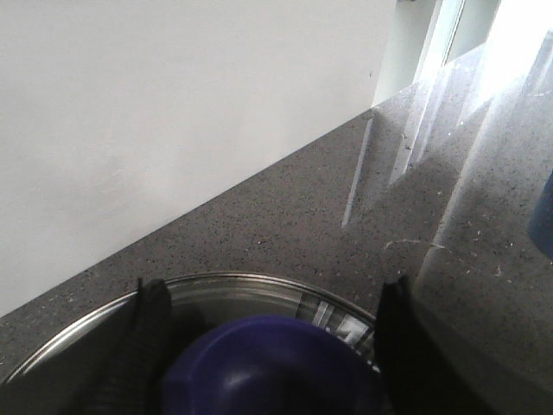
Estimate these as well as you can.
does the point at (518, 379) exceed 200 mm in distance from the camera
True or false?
false
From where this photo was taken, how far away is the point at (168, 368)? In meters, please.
0.108 m.
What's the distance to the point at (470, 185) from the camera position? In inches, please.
Its depth is about 22.2 in.
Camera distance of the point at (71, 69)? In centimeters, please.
Its depth is about 28.4 cm.
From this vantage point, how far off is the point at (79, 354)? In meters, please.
0.074 m or so.
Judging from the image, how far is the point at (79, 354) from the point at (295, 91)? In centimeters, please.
I get 46.9 cm.
